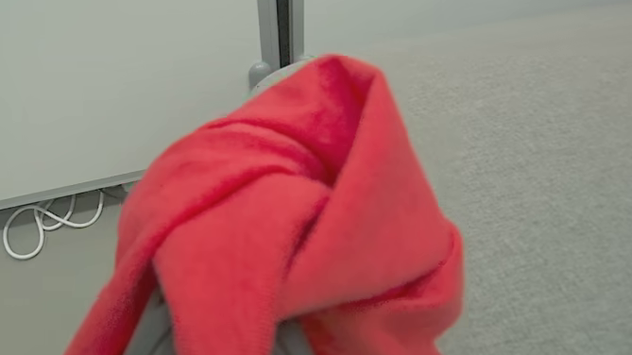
Input: Give me the depth of the spot at [95, 193]. [centimetres] Format: JSON
Output: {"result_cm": 88.7}
Input: Which is at less depth: the spot at [518, 177] or the spot at [481, 343]? Format: JSON
Output: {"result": "spot at [481, 343]"}
Input: I want to know how far the spot at [426, 102] is from the camera. [centimetres] Format: JSON
Output: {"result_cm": 39.4}
